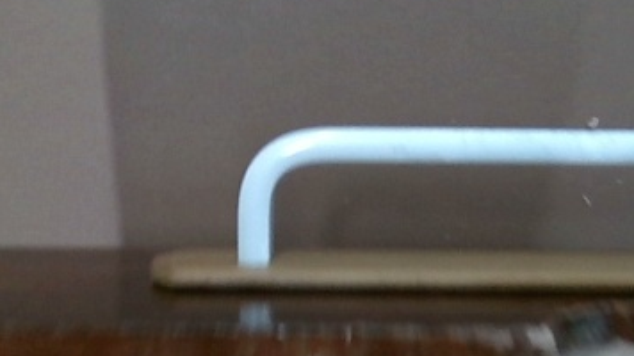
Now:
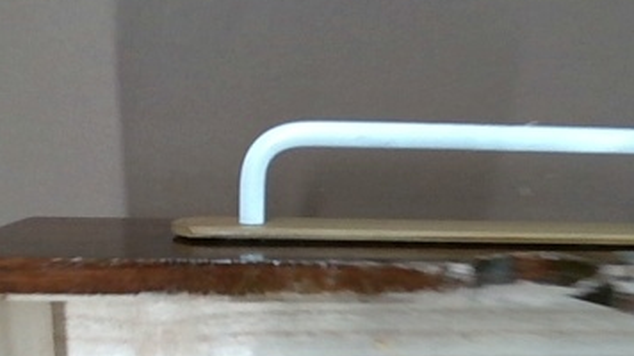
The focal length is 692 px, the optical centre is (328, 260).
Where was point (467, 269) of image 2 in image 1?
[548, 336]
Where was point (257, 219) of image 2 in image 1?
[261, 257]
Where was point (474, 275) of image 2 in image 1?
[557, 343]
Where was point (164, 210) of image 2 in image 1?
[163, 229]
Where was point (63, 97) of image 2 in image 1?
[44, 96]
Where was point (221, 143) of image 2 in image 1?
[229, 148]
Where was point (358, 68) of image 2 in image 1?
[391, 57]
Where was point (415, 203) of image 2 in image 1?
[459, 217]
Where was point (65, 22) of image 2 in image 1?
[43, 8]
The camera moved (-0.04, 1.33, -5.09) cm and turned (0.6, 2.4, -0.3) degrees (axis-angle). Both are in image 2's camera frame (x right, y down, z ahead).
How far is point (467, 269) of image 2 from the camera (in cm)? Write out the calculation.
In image 1: (548, 336)
Lens distortion: small
Corrected for the turn = (548, 336) rotated by (-0.6, -2.4, 0.3) degrees = (516, 343)
Disparity in y = 343 − 269 = 74 px
Pixels from centre = 343 − 260 = 83 px
Depth = (focal length × move down − pixels from centre × move ahead) / disparity = (692 × 1.33 − 83 × (-5.09)) / 74 = (920.36 − (-422.47)) / 74 = 1342.83 / 74 = 18.1 cm
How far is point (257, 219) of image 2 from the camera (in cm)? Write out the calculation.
In image 1: (261, 257)
Lens distortion: small
Corrected for the turn = (261, 257) rotated by (-0.6, -2.4, 0.3) degrees = (232, 264)
Disparity in y = 264 − 219 = 45 px
Pixels from centre = 264 − 260 = 4 px
Depth = (focal length × move down − pixels from centre × move ahead) / disparity = (692 × 1.33 − 4 × (-5.09)) / 45 = (920.36 − (-20.36)) / 45 = 940.72 / 45 = 20.9 cm
